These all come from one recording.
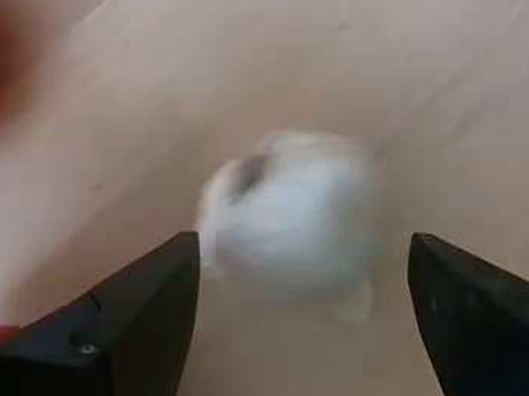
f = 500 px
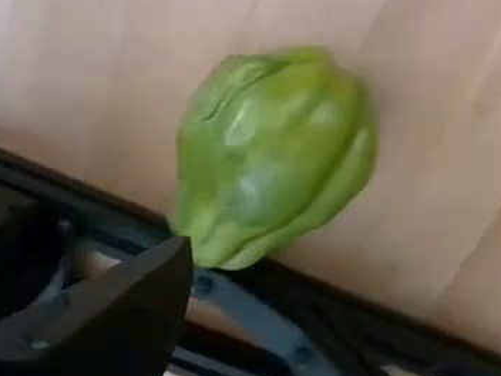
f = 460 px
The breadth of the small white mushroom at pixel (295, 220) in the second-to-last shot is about 5.2 centimeters.
